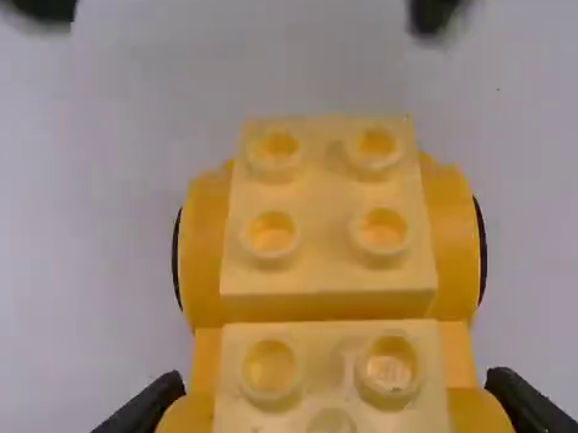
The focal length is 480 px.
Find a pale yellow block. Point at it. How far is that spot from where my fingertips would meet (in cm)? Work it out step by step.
Where the fingertips would meet: at (338, 396), depth ≈ 9.5 cm
Pale yellow block: at (329, 231), depth ≈ 6.8 cm
Forward = object depth − fingertip depth = 6.8 − 9.5 = -2.7 cm
Right of the fingertips ≈ -0.1 cm
Down from the fingertips ≈ -3.3 cm
Straight-line distance = √(forward² + right² + down²) = √((-2.7)² + (-0.1)² + (-3.3)²) = 4.3 cm
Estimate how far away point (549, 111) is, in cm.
14.9
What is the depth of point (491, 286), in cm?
11.9
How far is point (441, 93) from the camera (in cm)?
15.4
